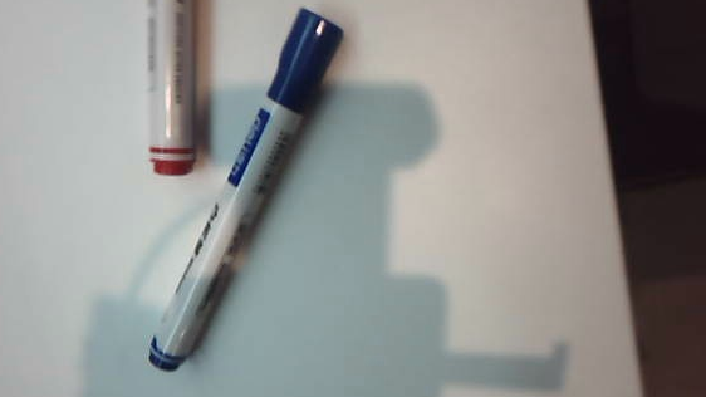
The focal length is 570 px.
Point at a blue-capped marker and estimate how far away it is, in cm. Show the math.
Location: (240, 192)
Edges: (167, 371), (325, 17)
Span in the image = sqrt((325 - 167)**2 + (371 - 17)**2) = 388 px
Physical span ~ 14.3 cm
Depth = focal length * physical span / span in the image = 570 * 14.3 / 388 = 21.0 cm
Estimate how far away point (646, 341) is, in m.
0.211
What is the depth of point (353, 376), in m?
0.230
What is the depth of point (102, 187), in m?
0.229
